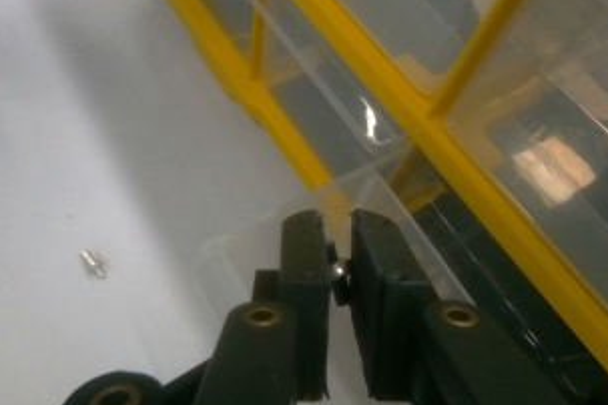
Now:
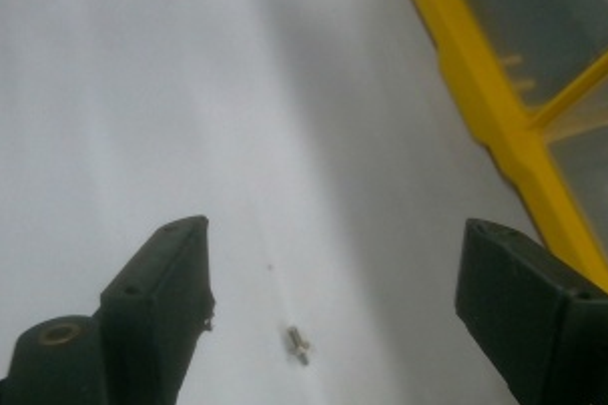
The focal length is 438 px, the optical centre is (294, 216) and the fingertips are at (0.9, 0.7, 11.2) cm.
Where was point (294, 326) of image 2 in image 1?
[86, 248]
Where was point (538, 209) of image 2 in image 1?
[274, 135]
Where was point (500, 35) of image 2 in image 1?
[227, 19]
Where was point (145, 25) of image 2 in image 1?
out of view
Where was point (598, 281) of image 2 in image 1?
[315, 174]
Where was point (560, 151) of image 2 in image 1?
[277, 91]
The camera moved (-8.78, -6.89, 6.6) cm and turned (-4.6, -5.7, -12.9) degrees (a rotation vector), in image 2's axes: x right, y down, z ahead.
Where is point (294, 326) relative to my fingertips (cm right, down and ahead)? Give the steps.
In image 1: (86, 248)
Lens distortion: small
With the camera's turn undone = (86, 248) rotated by (4.6, 5.7, 12.9) degrees = (139, 172)
Parallax in x = 139 − 294 = -155 px
Pixels from centre = 139 − 294 = -155 px
Depth = (focal length × move right − pixels from centre × move ahead) / parallax = (438 × (-8.78) − (-155) × 6.6) / (-155) = (-3845.64 − (-1023)) / (-155) = -2822.64 / (-155) = 18.2 cm
Right of the camera = (x − centre x) × depth / focal length = (294 − 294) × 18.2 / 438 = 0.0 cm
Down from the camera = (y − centre y) × depth / focal length = (326 − 216) × 18.2 / 438 = 4.6 cm
Offset = (right, down, depth) − fingertips = (0.0, 4.6, 18.2) − (0.9, 0.7, 11.2) = (-0.9, 3.9, 7.0) cm
Would closing now pinch that exact spot? no
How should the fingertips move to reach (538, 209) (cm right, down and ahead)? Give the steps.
In image 1: (274, 135)
Lens distortion: small
With the camera's turn undone = (274, 135) rotated by (4.6, 5.7, 12.9) degrees = (340, 100)
Parallax in x = 340 − 538 = -198 px
Pixels from centre = 340 − 294 = 46 px
Depth = (focal length × move right − pixels from centre × move ahead) / parallax = (438 × (-8.78) − 46 × 6.6) / (-198) = (-3845.64 − 303.6) / (-198) = -4149.24 / (-198) = 21.0 cm
Right of the camera = (x − centre x) × depth / focal length = (538 − 294) × 21.0 / 438 = 11.7 cm
Down from the camera = (y − centre y) × depth / focal length = (209 − 216) × 21.0 / 438 = -0.3 cm
Offset = (right, down, depth) − fingertips = (11.7, -0.3, 21.0) − (0.9, 0.7, 11.2) = (10.8, -1.0, 9.8) cm
Would closing now pinch that exact spot? no
